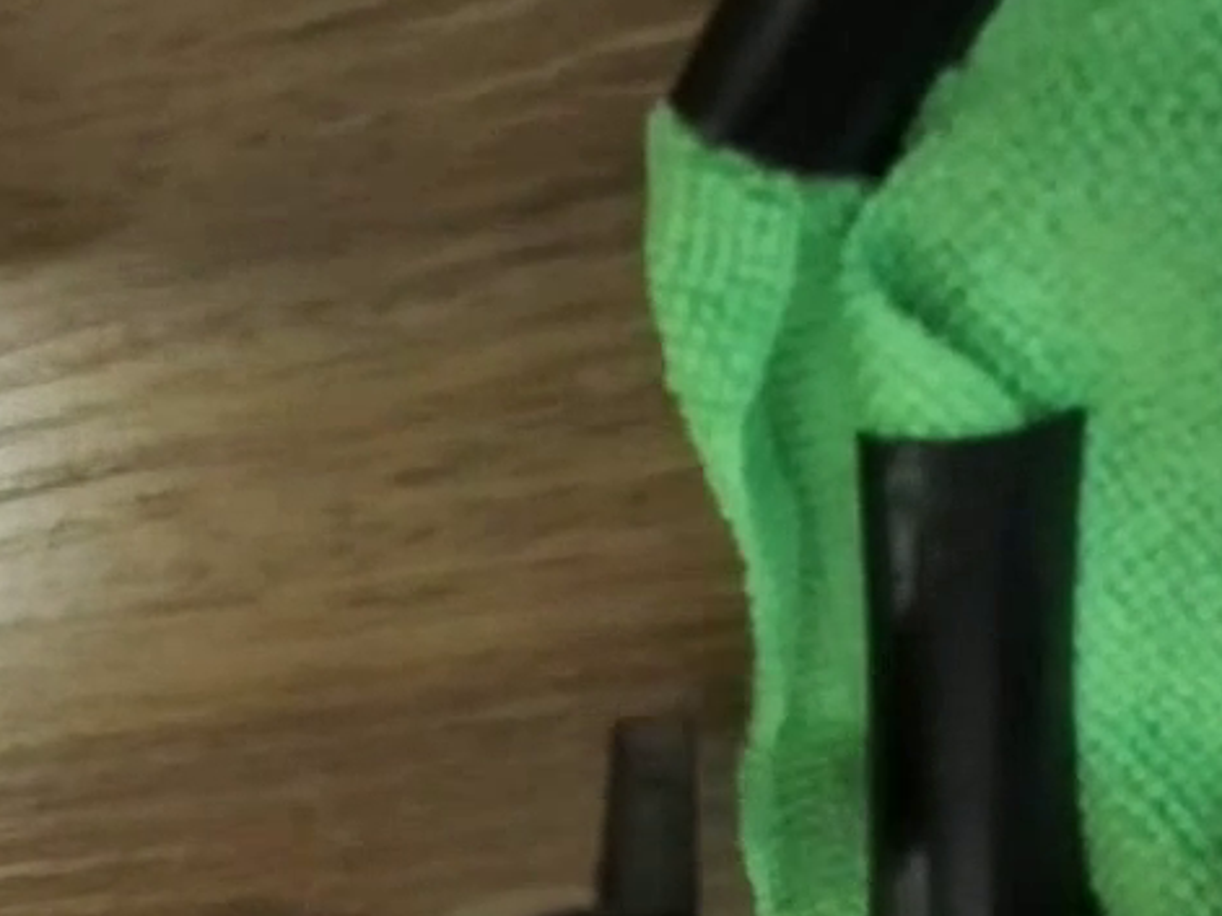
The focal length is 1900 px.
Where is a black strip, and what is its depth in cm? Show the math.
Pixel: (969, 504)
Opposite edges: (869, 703), (1069, 697)
Size in pixels = √((1069 - 869)² + (703 - 697)²) = 200 px
Actual size ≈ 1.6 cm
Distance = focal length × actual size / size in pixels = 1900 × 1.6 / 200 = 15.2 cm
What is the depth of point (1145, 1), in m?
0.137
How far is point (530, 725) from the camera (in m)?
0.182
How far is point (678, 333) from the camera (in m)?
0.150
